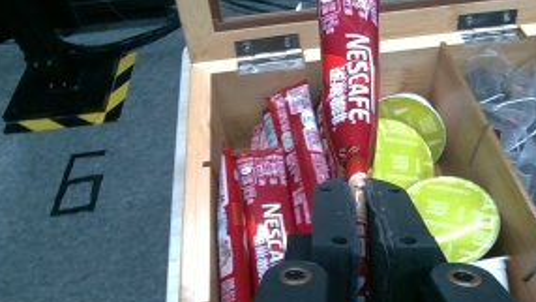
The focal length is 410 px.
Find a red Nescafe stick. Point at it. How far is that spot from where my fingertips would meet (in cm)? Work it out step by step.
Where the fingertips would meet: at (357, 220), depth: about 11.4 cm
Red Nescafe stick: at (351, 72), depth: about 12.6 cm
Forward = object depth - fingertip depth = 12.6 - 11.4 = 1.2 cm
Right of the fingertips: about -0.1 cm
Down from the fingertips: about -4.5 cm
Straight-line distance = sqrt(forward^2 + right^2 + down^2) = sqrt(1.2^2 + (-0.1)^2 + (-4.5)^2) = 4.7 cm
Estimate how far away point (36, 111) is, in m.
1.24
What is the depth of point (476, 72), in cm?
24.8
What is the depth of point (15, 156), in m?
1.16
